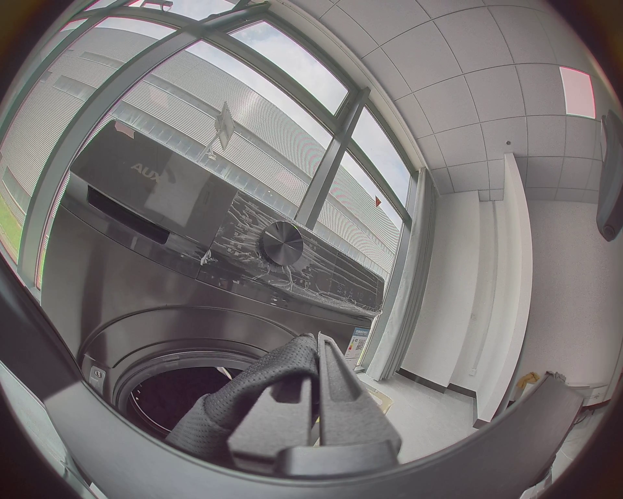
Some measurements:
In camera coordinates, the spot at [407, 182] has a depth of 7 feet.
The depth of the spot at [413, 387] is 5 feet.
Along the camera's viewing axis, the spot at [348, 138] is 4 feet out.
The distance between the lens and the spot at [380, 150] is 5 feet.
